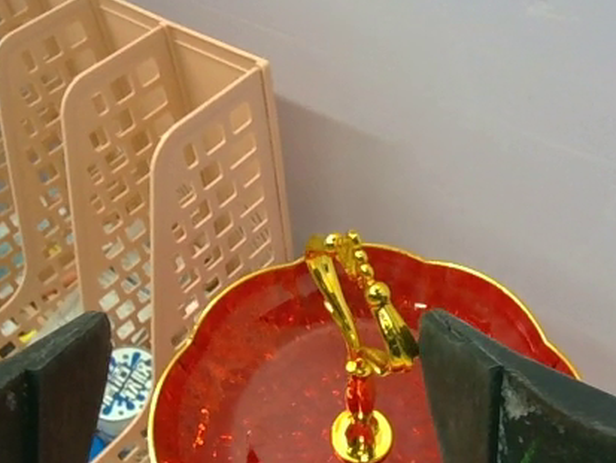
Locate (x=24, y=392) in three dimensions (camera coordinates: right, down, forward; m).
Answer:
(-0.048, 0.027, 0.094)

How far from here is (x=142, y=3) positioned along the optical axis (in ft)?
1.61

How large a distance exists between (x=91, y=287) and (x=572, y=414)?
14.45 inches

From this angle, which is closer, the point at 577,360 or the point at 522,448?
the point at 522,448

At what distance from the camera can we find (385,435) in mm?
217

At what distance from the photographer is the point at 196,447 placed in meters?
0.21

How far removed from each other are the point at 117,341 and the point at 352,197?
0.21m

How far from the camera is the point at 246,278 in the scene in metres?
0.25

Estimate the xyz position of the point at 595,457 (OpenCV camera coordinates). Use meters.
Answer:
(0.035, 0.027, 0.072)

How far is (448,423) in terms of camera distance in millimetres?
129

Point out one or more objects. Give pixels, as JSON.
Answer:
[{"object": "gold handle", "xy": [355, 326]}]

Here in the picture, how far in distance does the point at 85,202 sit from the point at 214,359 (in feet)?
0.59

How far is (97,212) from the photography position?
1.228 feet

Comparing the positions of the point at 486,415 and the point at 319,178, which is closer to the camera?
the point at 486,415

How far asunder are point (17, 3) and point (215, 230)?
0.25 meters

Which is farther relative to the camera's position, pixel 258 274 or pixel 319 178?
pixel 319 178

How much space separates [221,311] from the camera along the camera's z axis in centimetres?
24.5

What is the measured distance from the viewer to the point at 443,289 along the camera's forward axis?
25.0 centimetres
